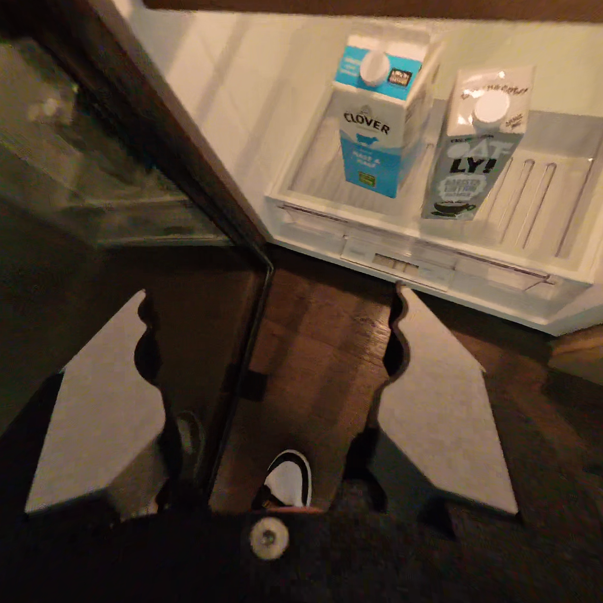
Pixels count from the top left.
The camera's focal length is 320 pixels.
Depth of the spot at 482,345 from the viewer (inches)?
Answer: 28.9 in
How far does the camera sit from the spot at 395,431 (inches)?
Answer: 2.8 in
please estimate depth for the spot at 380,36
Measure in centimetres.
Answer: 38.7 cm
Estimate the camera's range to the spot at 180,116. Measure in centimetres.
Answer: 39.0 cm
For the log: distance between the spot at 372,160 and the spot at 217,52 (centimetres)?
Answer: 25.2 cm
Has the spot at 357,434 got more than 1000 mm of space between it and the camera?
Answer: No
